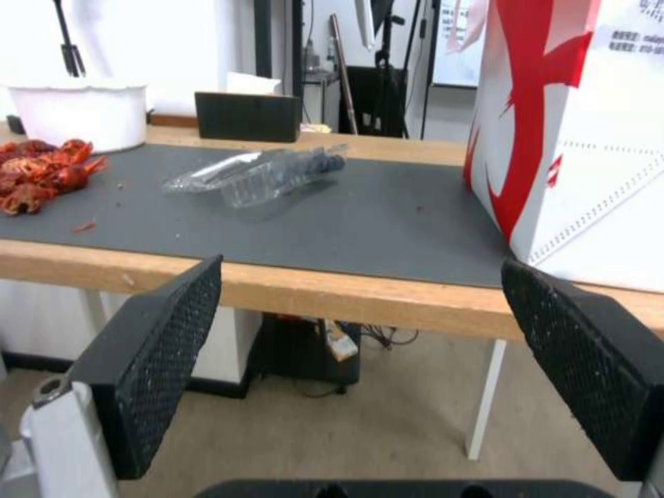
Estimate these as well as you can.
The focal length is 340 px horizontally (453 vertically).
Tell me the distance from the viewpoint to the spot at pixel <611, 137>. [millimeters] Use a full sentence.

The spot at pixel <611, 137> appears at a camera distance of 289 mm.

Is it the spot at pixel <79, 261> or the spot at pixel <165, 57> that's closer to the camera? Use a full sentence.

Between the spot at pixel <79, 261> and the spot at pixel <165, 57>, the one more in the foreground is the spot at pixel <79, 261>.

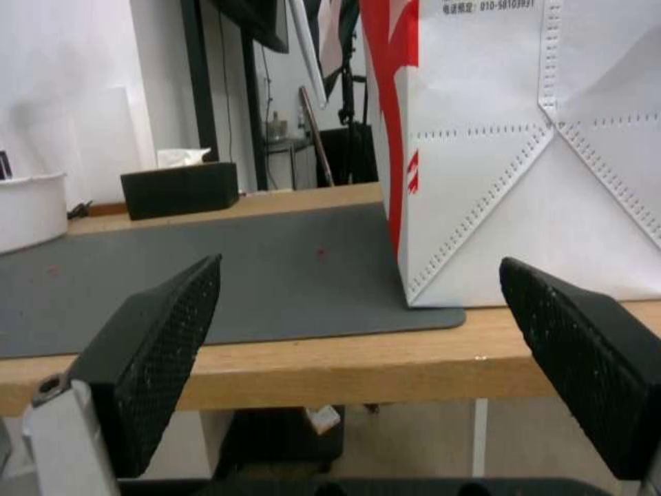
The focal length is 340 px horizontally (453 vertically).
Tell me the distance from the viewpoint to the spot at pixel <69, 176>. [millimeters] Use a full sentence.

The spot at pixel <69, 176> appears at a camera distance of 934 mm.

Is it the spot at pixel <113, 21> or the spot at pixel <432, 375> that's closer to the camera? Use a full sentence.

Between the spot at pixel <113, 21> and the spot at pixel <432, 375>, the one more in the foreground is the spot at pixel <432, 375>.

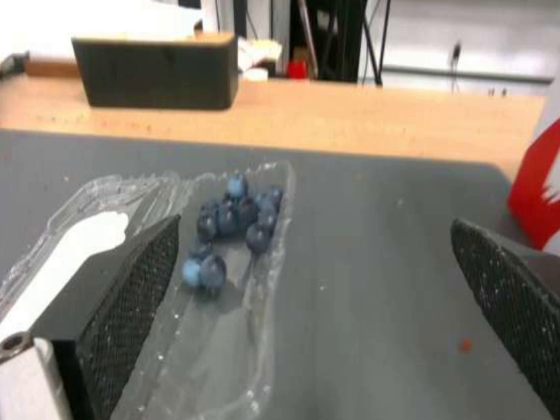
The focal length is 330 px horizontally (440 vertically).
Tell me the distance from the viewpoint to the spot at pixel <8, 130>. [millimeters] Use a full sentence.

The spot at pixel <8, 130> appears at a camera distance of 456 mm.

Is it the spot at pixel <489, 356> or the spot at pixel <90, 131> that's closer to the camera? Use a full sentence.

Between the spot at pixel <489, 356> and the spot at pixel <90, 131>, the one more in the foreground is the spot at pixel <489, 356>.

